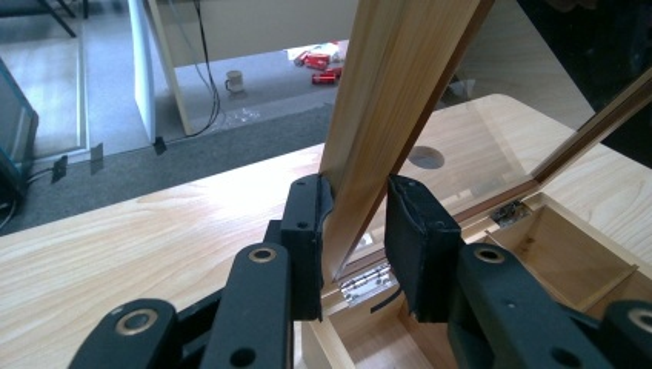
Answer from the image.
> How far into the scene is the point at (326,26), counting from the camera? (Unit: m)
approximately 1.66m
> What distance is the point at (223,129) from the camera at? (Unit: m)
approximately 1.65m
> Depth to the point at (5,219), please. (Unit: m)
approximately 1.16m
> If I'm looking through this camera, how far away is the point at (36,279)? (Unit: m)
approximately 0.29m
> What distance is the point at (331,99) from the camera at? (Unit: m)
approximately 1.95m
